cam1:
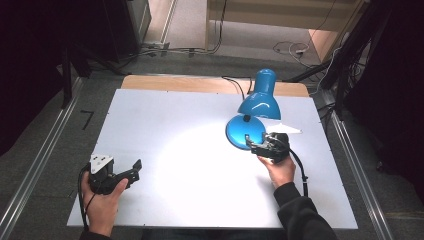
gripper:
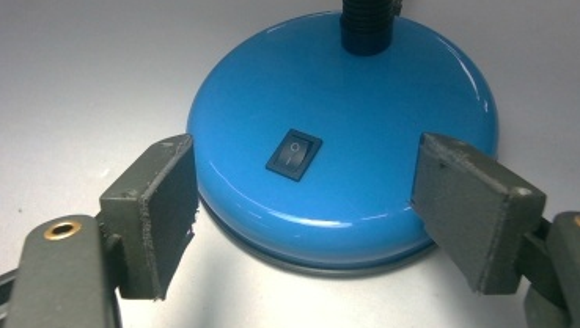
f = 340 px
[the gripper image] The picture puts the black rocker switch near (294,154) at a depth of 13.6 cm.
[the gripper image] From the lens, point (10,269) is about 15.3 cm away.
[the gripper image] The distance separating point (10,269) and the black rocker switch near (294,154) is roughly 14.1 cm.
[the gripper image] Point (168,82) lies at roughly 20.8 cm from the camera.
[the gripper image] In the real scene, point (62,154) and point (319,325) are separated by 16.5 cm, point to point.
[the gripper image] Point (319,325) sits 12.6 cm from the camera.
